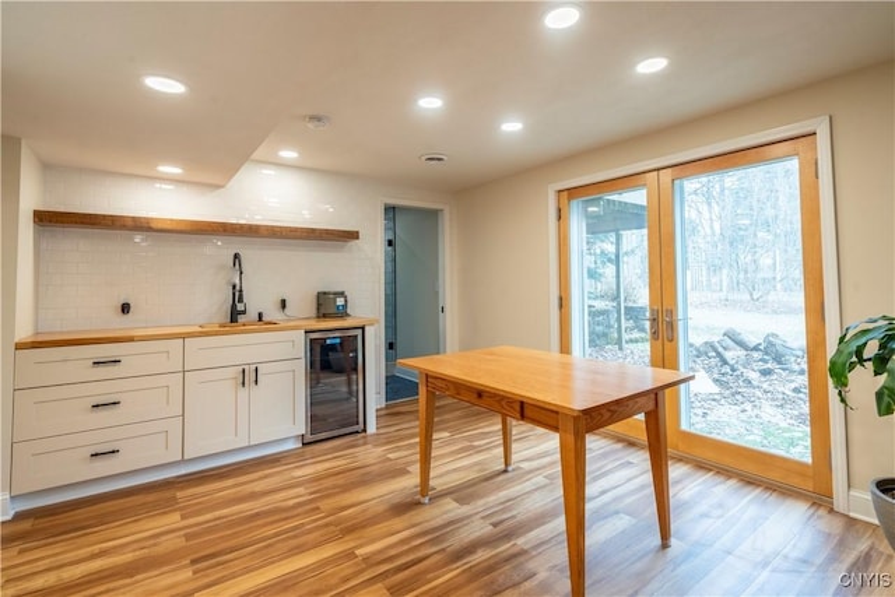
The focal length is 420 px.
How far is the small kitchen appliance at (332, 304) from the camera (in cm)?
385.7
